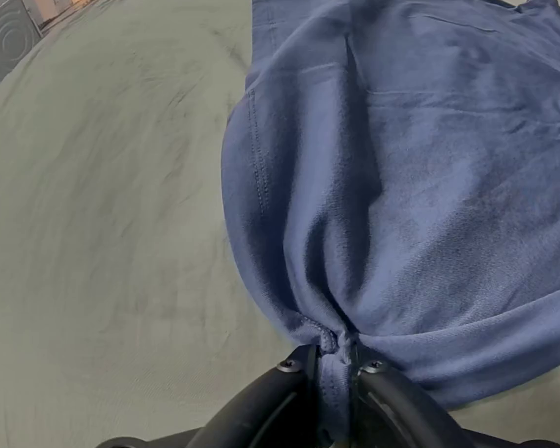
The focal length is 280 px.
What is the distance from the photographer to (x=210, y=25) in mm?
253

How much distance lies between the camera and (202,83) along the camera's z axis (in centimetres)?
19.5

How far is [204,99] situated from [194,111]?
12 millimetres

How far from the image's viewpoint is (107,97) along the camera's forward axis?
218 millimetres

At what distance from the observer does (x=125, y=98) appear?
0.209m

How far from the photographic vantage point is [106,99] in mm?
216

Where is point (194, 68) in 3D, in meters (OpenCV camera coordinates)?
(-0.077, -0.129, 0.209)

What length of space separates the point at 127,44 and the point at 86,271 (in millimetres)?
286

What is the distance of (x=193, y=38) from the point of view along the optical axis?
24.2cm

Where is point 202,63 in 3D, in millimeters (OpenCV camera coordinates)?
(-71, -135, 211)

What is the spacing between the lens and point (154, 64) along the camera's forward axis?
22.8 centimetres

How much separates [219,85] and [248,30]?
95 millimetres

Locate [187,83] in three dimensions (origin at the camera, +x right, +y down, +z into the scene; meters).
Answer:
(-0.076, -0.109, 0.198)

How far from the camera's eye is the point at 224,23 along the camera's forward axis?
249 millimetres

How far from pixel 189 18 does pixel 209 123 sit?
0.221 m

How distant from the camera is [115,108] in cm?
20.5

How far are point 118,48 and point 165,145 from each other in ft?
0.784
